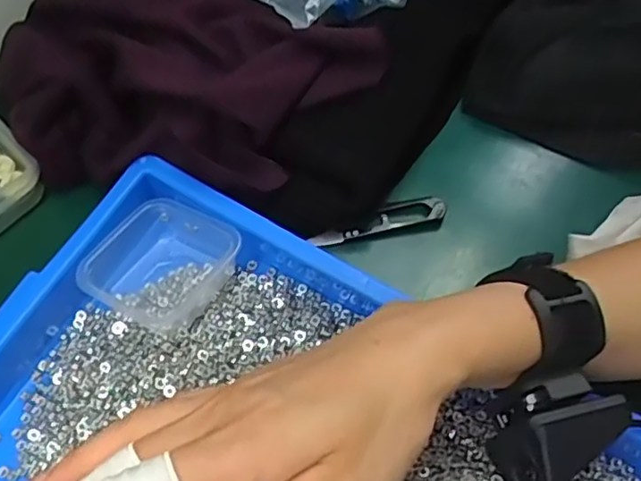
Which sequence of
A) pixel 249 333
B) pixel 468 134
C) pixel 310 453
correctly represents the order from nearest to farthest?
1. pixel 310 453
2. pixel 249 333
3. pixel 468 134

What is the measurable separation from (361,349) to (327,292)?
0.167 m

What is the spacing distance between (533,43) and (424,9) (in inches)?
4.95

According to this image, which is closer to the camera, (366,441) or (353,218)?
(366,441)

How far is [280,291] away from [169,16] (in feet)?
0.611

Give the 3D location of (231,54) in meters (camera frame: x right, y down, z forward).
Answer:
(-0.055, -0.116, 0.394)

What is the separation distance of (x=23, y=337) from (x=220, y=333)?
0.132m

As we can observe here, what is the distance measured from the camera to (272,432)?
207 mm

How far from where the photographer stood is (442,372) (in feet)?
0.784

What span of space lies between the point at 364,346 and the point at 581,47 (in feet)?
0.985

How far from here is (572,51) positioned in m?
0.431

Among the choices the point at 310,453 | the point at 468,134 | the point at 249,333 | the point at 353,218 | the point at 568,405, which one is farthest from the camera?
the point at 468,134

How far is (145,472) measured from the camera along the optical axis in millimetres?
201

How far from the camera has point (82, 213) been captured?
45.5 centimetres

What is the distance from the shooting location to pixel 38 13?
44.4 centimetres

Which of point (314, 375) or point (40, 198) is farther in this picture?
point (40, 198)

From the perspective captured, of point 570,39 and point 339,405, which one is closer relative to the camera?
point 339,405

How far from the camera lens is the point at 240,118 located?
0.381m

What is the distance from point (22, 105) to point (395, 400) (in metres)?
0.322

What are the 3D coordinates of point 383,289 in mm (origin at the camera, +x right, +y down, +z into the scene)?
(36, 28, 360)

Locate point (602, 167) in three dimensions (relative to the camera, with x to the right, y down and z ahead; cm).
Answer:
(19.9, -5.1, 44.9)

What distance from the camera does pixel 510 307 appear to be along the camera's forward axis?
0.264 m

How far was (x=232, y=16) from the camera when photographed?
0.405 m
